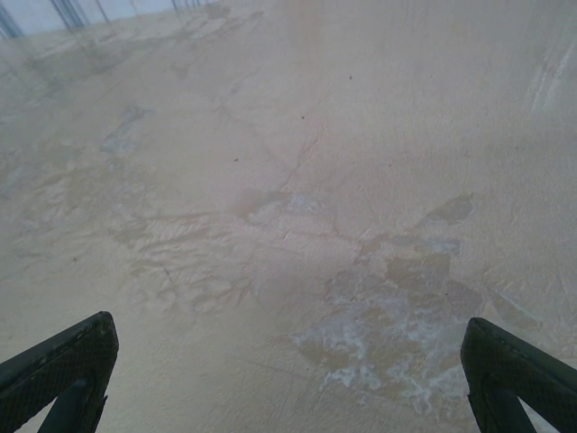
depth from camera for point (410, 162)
about 20.6 cm
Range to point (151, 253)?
about 19.7 cm
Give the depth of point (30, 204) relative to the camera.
about 23.9 cm
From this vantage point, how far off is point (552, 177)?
about 18.4 cm
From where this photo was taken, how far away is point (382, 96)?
about 24.7 cm
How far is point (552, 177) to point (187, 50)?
about 31.1 cm
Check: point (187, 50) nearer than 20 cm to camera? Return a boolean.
false
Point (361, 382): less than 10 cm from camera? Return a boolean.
false
